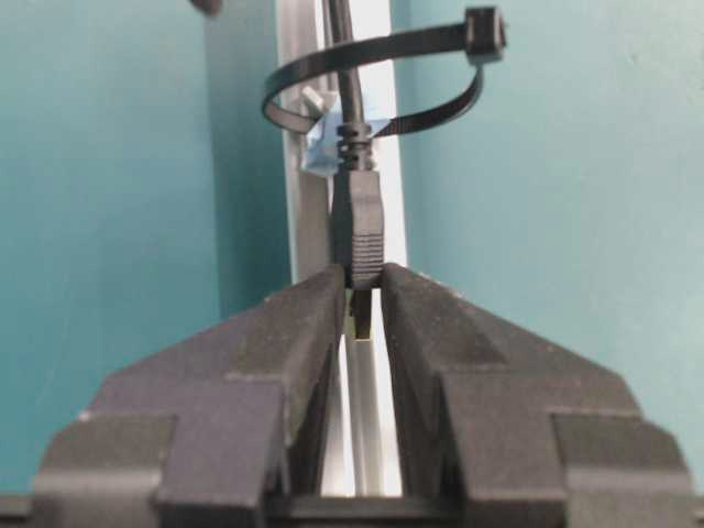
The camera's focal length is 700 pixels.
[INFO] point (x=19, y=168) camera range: 200mm.
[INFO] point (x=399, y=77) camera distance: 208mm.
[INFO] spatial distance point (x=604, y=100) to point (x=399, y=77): 63mm.
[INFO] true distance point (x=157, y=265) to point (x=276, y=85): 85mm.
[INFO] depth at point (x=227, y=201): 204mm.
